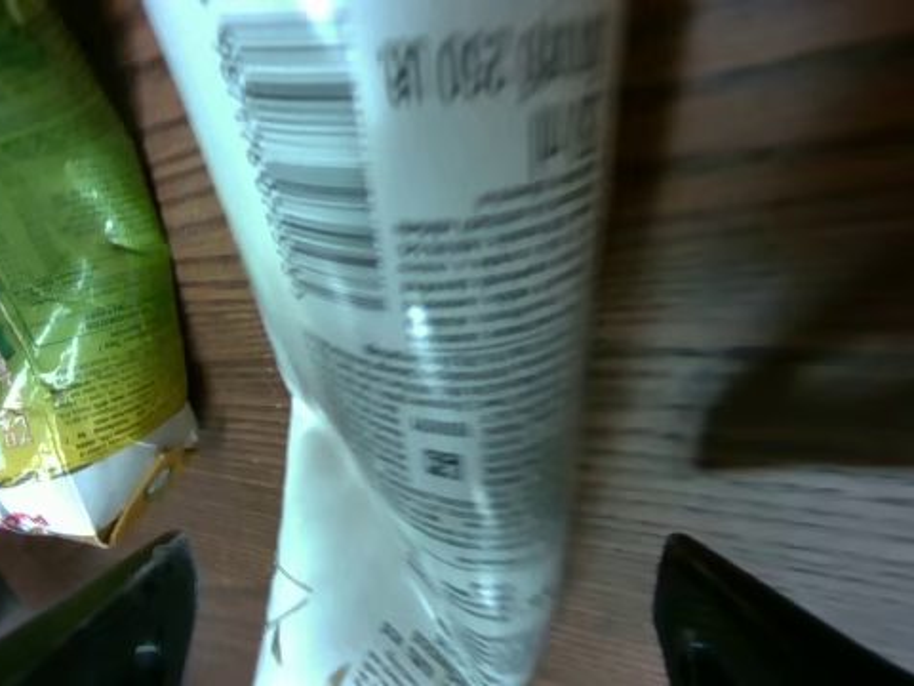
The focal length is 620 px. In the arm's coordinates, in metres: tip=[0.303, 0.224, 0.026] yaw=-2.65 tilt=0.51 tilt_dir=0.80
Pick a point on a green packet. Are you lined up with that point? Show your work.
Green packet: at (2, 374)
Where the gripper would land: (509, 430)
Error right in the picture ≈ -0.102 m
Error up in the picture ≈ 0.002 m
Picture right, in the arm's axes = (cos(yaw), sin(yaw)) = (cos(-2.65), sin(-2.65)) = (-0.882, -0.472)
Picture up, in the arm's axes = (-sin(yaw), cos(yaw)) = (0.472, -0.882)
Move = error right × picture right + error up × picture up = -0.102 × (-0.882, -0.472) + 0.002 × (0.472, -0.882) = (0.091, 0.046) m
Goal = tip + move = (0.303, 0.224) + (0.091, 0.046) = (0.394, 0.270) m
Length of the move = √(0.091² + 0.046²) = 0.102 m
Lined up (within 0.02 m)? 0.102 ≥ 0.02, so no
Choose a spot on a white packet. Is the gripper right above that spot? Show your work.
White packet: at (400, 117)
Where the gripper would land: (509, 430)
Error right in the picture ≈ 0.001 m
Error up in the picture ≈ 0.068 m
Picture right, in the arm's axes = (cos(yaw), sin(yaw)) = (cos(-2.65), sin(-2.65)) = (-0.882, -0.472)
Picture up, in the arm's axes = (-sin(yaw), cos(yaw)) = (0.472, -0.882)
Move = error right × picture right + error up × picture up = 0.001 × (-0.882, -0.472) + 0.068 × (0.472, -0.882) = (0.031, -0.060) m
Goal = tip + move = (0.303, 0.224) + (0.031, -0.060) = (0.334, 0.164) m
Length of the move = √(0.031² + (-0.060)²) = 0.068 m
Lined up (within 0.02 m)? 0.068 ≥ 0.02, so no
